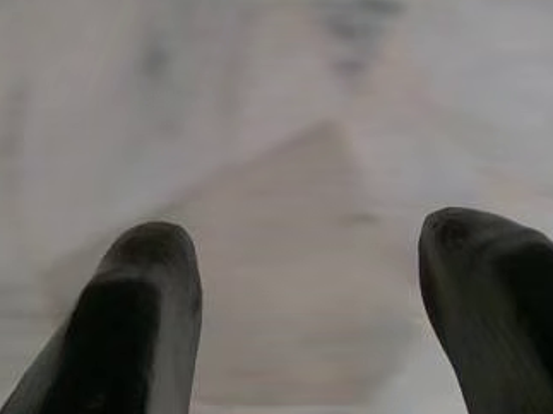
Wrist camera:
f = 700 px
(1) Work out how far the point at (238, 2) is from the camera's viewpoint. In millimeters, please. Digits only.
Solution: 807
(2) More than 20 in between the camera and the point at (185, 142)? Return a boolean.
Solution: True
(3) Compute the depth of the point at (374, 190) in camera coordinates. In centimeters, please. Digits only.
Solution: 77.1
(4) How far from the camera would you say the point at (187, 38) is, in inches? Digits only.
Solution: 31.7
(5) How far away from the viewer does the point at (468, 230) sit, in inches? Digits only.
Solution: 3.8
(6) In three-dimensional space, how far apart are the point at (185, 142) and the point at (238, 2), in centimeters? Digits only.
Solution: 18.0
